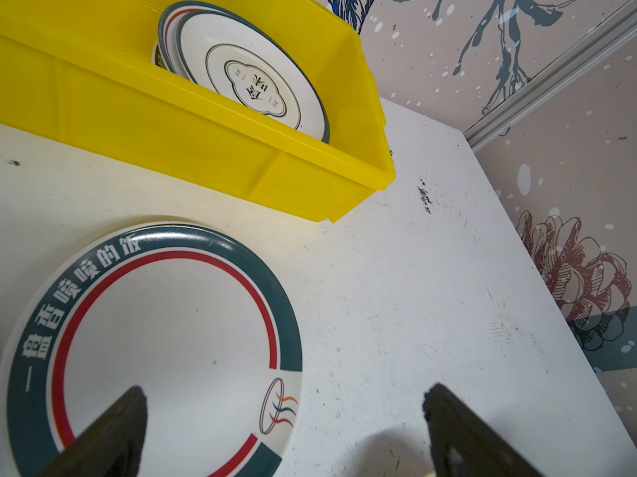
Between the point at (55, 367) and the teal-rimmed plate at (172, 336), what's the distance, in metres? I'd say 0.06 metres.
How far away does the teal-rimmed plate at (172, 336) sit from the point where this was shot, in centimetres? The teal-rimmed plate at (172, 336) sits about 20 centimetres away.
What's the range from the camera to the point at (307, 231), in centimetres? Somewhere near 33 centimetres.
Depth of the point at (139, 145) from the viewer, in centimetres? That's 22 centimetres.
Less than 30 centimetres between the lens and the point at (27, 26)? Yes
